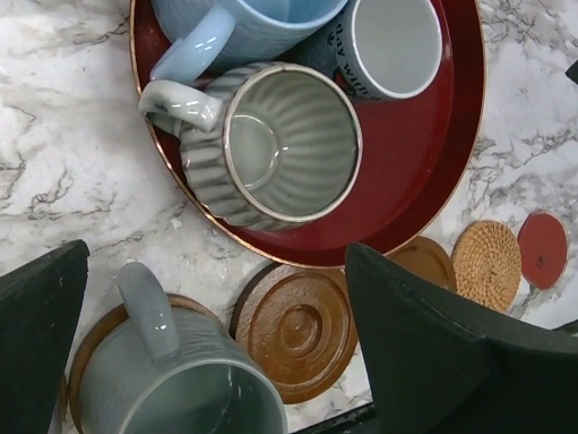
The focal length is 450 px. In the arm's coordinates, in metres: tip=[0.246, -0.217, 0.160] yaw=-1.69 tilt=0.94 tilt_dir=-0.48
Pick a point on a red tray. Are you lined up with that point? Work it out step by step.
Red tray: at (419, 138)
Spot straight below the gripper: (124, 223)
Gap right in the image ~ 0.250 m
Gap up in the image ~ 0.064 m
Image right, in the arm's axes = (cos(yaw), sin(yaw)) = (cos(-1.69), sin(-1.69)) = (-0.119, -0.993)
Image up, in the arm's axes = (-sin(yaw), cos(yaw)) = (0.993, -0.119)
Move = gap right * image right + gap up * image up = 0.250 * (-0.119, -0.993) + 0.064 * (0.993, -0.119) = (0.034, -0.256) m
Target = tip + move = (0.246, -0.217) + (0.034, -0.256) = (0.280, -0.473) m
Length of the move = sqrt(0.034**2 + (-0.256)**2) = 0.258 m
Lined up (within 0.02 m)? 0.258 >= 0.02, so no
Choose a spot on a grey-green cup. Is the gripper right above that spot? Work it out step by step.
Grey-green cup: at (172, 393)
Spot straight below the gripper: (124, 223)
Gap right in the image ~ 0.026 m
Gap up in the image ~ -0.109 m
Image right, in the arm's axes = (cos(yaw), sin(yaw)) = (cos(-1.69), sin(-1.69)) = (-0.119, -0.993)
Image up, in the arm's axes = (-sin(yaw), cos(yaw)) = (0.993, -0.119)
Move = gap right * image right + gap up * image up = 0.026 * (-0.119, -0.993) + (-0.109) * (0.993, -0.119) = (-0.111, -0.013) m
Target = tip + move = (0.246, -0.217) + (-0.111, -0.013) = (0.135, -0.230) m
Length of the move = sqrt((-0.111)**2 + (-0.013)**2) = 0.112 m
Lined up (within 0.02 m)? 0.112 >= 0.02, so no
